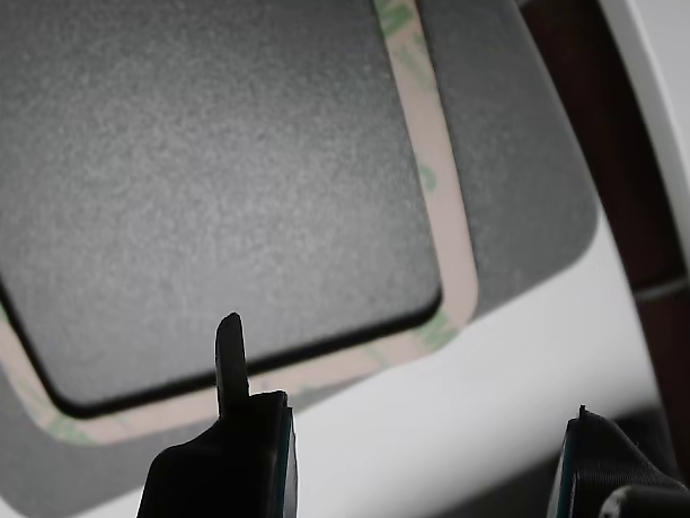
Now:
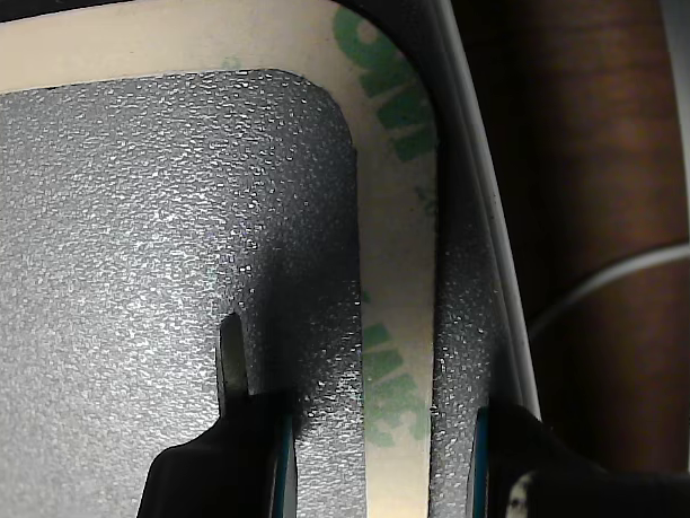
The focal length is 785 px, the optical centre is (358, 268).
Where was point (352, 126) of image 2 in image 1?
out of view
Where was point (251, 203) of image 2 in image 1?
out of view
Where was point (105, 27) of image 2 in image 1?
out of view
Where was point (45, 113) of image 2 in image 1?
out of view
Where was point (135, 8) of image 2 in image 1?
out of view
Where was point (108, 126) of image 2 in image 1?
out of view
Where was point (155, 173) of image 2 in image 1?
out of view
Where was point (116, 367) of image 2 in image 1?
out of view
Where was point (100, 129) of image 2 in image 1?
out of view
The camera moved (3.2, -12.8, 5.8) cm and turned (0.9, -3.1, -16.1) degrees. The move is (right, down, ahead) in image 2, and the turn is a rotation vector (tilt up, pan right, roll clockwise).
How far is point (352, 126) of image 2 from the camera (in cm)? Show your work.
Same point in image 1: out of view, so can't triangulate
Depth ≈ 10.0 cm
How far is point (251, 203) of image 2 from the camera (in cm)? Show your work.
Same point in image 1: out of view, so can't triangulate
Depth ≈ 10.9 cm
